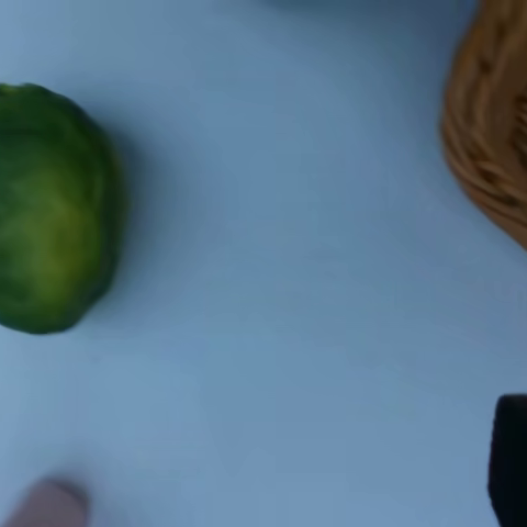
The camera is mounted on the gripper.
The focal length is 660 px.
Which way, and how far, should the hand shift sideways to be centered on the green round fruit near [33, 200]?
Left 0.059 meters
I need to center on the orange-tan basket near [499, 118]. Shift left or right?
Right
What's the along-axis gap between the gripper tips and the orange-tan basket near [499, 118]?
Approximately 0.125 meters
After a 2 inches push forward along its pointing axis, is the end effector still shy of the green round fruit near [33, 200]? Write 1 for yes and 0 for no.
1
